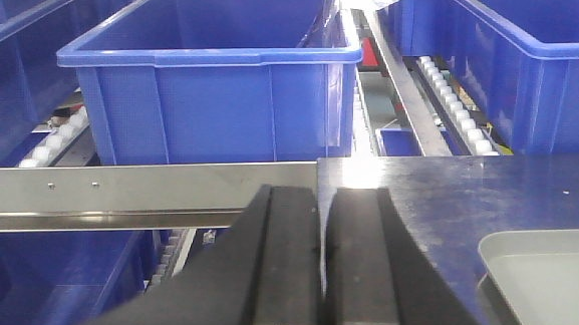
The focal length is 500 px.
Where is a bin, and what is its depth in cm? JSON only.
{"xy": [208, 70], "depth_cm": 56.4}
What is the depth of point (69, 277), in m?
1.08
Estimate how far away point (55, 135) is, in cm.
74.7
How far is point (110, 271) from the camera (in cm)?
107.5
